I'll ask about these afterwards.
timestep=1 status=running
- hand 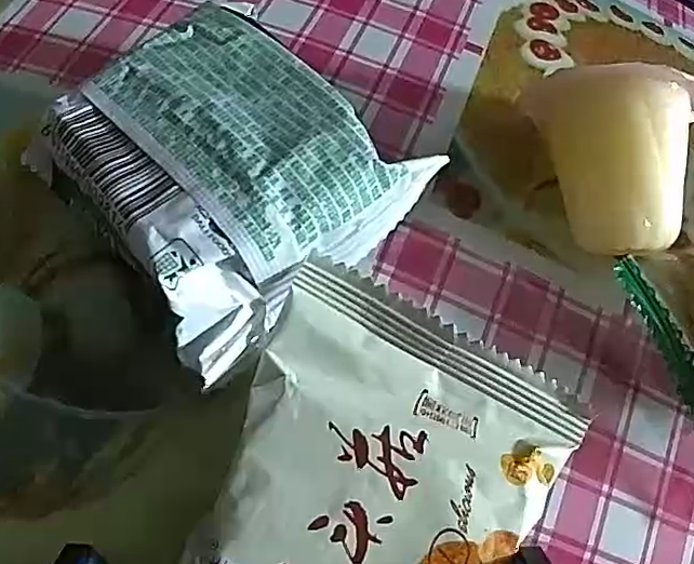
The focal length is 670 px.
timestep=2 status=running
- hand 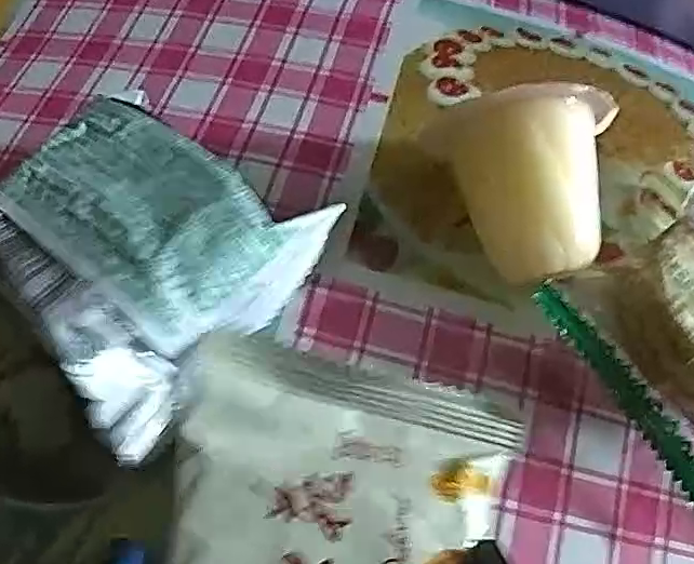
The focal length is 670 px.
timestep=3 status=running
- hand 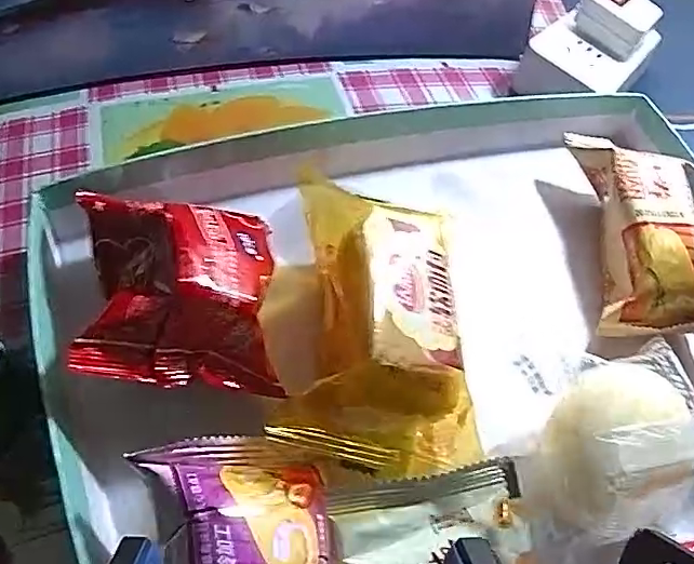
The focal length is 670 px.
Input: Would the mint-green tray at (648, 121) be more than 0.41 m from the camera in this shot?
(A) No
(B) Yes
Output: A
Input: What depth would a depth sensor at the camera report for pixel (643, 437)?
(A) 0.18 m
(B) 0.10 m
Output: A
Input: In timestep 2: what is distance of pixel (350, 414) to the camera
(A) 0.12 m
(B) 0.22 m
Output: A
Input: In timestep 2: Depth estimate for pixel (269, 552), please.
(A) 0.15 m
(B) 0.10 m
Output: B
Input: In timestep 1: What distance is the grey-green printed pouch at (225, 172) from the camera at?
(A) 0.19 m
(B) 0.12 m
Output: B
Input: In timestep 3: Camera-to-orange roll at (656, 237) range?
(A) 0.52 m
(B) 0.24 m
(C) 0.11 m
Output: B
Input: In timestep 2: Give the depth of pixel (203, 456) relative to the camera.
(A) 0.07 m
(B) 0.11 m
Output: B
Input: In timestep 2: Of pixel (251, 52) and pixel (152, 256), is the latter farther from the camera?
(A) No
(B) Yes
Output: A
